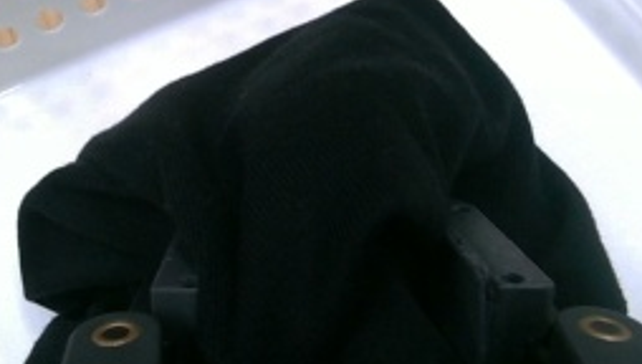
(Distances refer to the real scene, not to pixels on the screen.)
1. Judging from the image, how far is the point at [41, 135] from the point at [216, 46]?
approx. 67 millimetres
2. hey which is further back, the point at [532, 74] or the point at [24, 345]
the point at [532, 74]
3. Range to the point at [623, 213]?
approx. 172 millimetres
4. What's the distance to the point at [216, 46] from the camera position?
approx. 193 millimetres
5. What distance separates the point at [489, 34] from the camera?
approx. 198 millimetres
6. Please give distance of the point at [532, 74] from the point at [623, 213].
approx. 54 millimetres
